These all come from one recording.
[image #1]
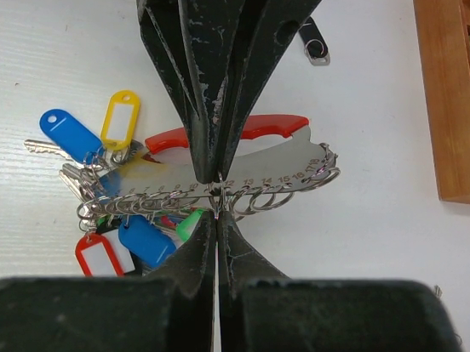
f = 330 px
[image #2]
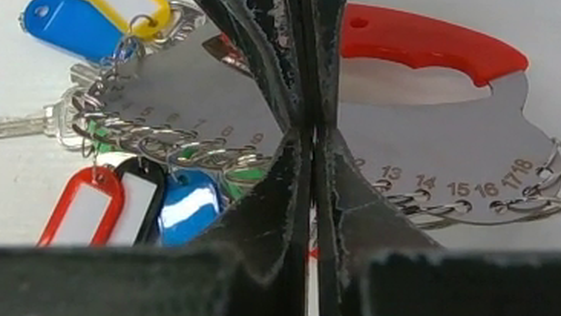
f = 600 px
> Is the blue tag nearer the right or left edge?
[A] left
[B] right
[A]
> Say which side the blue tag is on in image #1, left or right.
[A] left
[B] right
[A]
